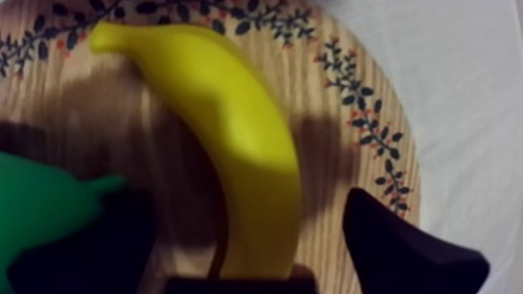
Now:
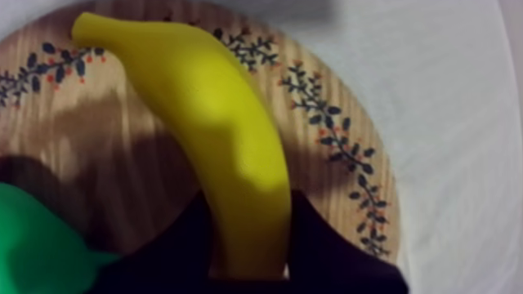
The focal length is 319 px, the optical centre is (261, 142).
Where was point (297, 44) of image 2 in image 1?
[334, 20]
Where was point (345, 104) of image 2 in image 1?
[377, 86]
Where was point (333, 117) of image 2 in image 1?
[365, 98]
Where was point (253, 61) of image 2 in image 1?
[290, 34]
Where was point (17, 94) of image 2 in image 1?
[20, 62]
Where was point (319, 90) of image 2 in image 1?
[353, 69]
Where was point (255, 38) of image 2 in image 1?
[292, 10]
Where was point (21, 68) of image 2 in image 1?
[26, 32]
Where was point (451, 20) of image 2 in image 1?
[473, 8]
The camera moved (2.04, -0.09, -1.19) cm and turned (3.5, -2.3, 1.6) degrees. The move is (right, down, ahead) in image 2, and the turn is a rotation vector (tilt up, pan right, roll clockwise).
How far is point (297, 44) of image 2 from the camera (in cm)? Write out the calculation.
In image 1: (334, 20)
Lens distortion: too large to triangulate
Depth by eye ≈ 15.1 cm
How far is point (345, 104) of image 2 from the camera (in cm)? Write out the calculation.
In image 1: (377, 86)
Lens distortion: too large to triangulate
Depth by eye ≈ 16.3 cm
